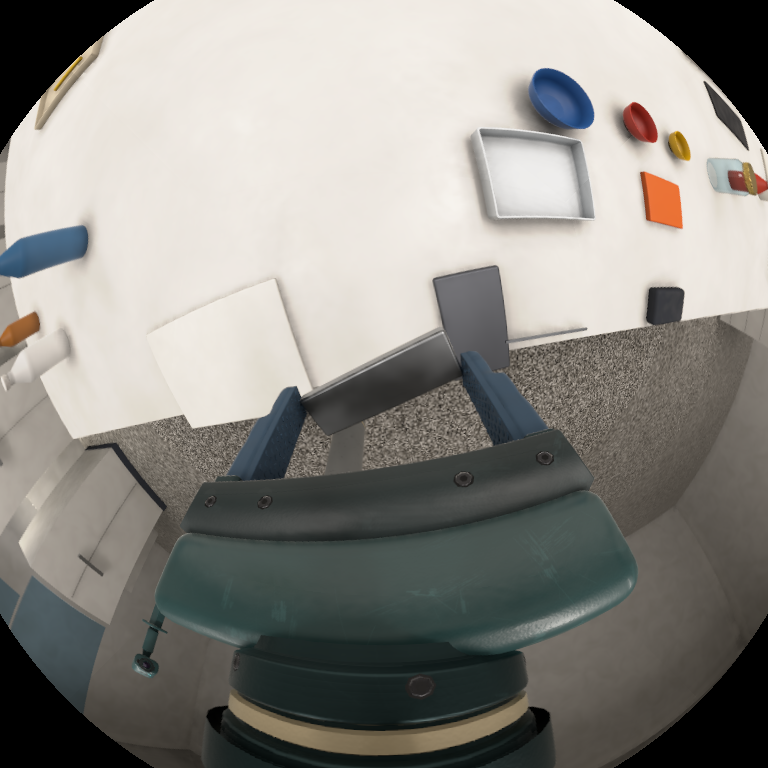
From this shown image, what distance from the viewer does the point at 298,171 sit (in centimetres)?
24.5

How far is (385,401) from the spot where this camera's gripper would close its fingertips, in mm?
11

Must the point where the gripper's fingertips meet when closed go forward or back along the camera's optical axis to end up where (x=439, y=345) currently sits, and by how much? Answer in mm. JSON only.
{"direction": "back", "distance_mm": 20}

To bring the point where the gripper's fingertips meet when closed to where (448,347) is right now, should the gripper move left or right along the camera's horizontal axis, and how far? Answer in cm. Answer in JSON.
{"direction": "right", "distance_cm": 3.5}

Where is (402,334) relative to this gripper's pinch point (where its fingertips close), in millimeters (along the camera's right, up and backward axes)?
(27, 66, -201)

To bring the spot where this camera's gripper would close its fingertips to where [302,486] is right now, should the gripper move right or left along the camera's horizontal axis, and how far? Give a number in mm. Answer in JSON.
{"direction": "left", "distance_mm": 19}

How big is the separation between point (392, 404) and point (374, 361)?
0.027m

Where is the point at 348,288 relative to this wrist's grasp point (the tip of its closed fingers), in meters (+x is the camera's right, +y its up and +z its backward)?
(-0.042, 0.120, -0.170)

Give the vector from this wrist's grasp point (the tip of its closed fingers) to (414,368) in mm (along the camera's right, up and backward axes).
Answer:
(18, 8, 13)

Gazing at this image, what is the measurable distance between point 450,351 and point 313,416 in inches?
3.37

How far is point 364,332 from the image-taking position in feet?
1.154

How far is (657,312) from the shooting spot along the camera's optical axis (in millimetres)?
291

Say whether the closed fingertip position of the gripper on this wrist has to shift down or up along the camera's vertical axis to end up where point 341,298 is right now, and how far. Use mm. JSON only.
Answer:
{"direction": "up", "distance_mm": 109}

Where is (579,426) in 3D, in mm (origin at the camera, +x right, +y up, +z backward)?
(1439, -313, -1607)

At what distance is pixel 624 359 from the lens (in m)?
1.340

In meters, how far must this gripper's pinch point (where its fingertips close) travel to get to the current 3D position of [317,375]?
0.248

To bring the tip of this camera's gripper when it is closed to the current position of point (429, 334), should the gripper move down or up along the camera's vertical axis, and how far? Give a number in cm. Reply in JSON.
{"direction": "up", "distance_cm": 2.5}

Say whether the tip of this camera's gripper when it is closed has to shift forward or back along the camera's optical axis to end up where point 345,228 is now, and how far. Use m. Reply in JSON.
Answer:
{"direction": "forward", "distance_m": 0.133}

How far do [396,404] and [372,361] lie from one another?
0.028 m

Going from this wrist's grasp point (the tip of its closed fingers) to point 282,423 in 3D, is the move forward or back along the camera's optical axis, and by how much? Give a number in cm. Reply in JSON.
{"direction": "back", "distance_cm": 2.7}
